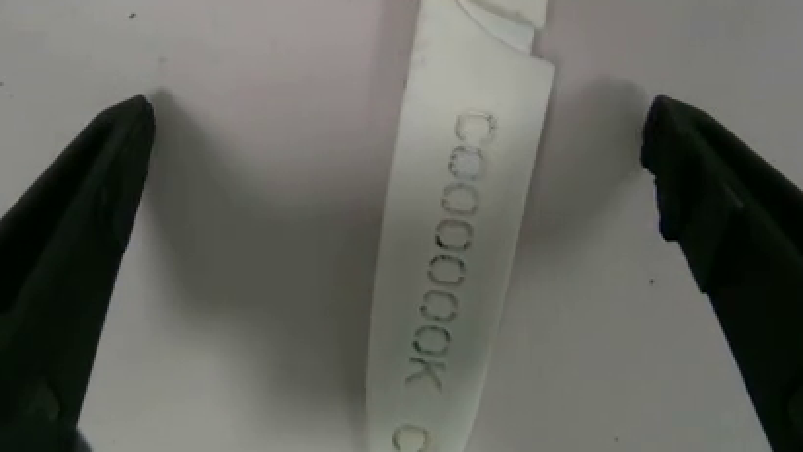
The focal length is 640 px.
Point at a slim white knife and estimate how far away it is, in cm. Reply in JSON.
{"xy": [480, 82], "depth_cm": 11.3}
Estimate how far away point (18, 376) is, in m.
0.072
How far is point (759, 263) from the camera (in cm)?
8.3
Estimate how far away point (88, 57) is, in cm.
11.7
